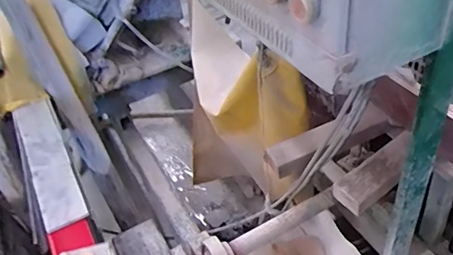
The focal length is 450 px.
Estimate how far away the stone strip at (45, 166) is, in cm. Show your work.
Opposite edges: (28, 104), (69, 224)
True size ≈ 25.0 cm
Apparent size = √((69 − 28)² + (224 − 104)²) = 127 px
Depth = focal length × true size ÷ apparent size = 450 × 25.0 ÷ 127 = 88.6 cm
